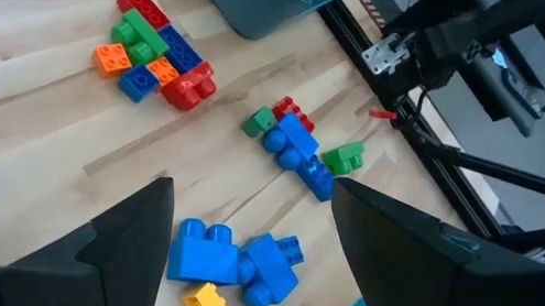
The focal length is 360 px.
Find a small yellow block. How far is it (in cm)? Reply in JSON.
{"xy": [205, 303], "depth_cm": 32.9}
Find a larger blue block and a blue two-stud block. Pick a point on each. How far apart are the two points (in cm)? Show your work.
Larger blue block: pixel (315, 175), depth ≈ 48.8 cm
Blue two-stud block: pixel (139, 82), depth ≈ 40.4 cm
Gap in the image plane ≈ 25.0 cm
Depth gap = 48.8 - 40.4 = 8.4 cm
Straight-line distance = sqrt(gap in the image plane^2 + depth gap^2) = sqrt(25.0^2 + 8.4^2) = 26.4 cm
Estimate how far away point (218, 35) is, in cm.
52.9
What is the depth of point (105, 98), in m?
0.394
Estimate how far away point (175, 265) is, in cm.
33.9
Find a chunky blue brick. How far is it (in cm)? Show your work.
Location: (183, 57)
Edge pixels: (159, 29), (192, 68)
Size in the image = sqrt((192 - 159)^2 + (68 - 29)^2) = 51 px
True size ≈ 6.3 cm
Depth = focal length * true size / size in the image = 360 * 6.3 / 51 = 44.5 cm
